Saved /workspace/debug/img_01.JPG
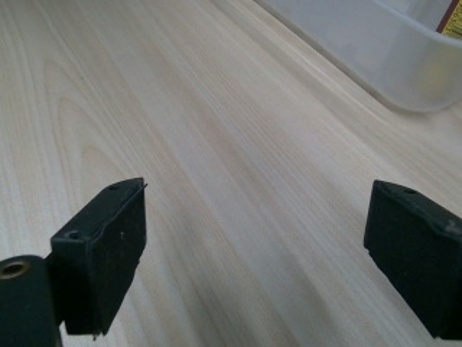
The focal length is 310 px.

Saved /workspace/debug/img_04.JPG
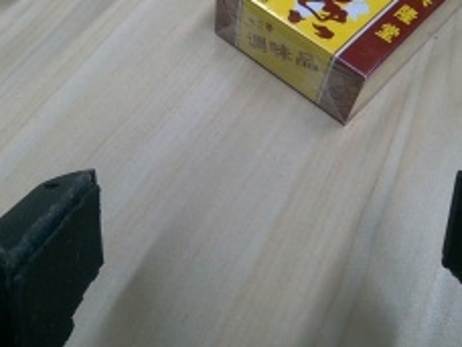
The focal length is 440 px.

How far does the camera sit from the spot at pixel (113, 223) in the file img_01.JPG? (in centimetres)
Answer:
6.7
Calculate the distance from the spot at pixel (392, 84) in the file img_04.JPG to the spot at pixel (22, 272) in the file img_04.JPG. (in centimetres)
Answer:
13.2
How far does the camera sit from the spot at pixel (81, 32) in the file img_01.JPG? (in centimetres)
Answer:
22.0
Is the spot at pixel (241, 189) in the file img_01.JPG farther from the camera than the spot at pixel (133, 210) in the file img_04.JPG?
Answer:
Yes.
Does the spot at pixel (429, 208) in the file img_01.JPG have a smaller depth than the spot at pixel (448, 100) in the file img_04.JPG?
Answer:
Yes.
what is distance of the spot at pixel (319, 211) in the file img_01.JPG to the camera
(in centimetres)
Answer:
14.6
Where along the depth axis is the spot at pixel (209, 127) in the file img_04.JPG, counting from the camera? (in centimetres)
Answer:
14.1
